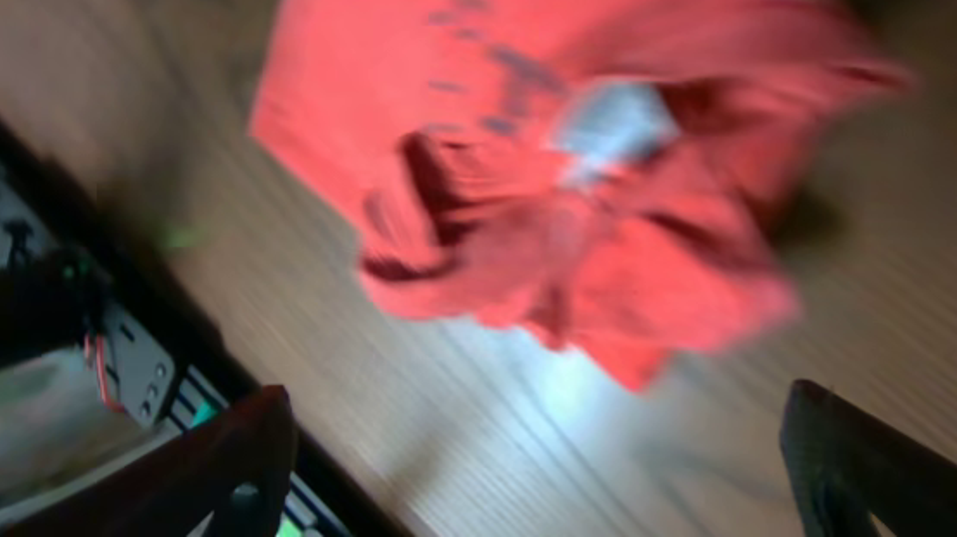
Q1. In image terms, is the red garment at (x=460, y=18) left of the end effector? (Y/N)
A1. Y

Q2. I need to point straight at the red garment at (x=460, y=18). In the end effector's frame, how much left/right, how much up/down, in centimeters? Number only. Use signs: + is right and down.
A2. [-2.6, -5.6]

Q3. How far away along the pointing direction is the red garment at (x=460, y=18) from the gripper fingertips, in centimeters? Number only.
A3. 12.9

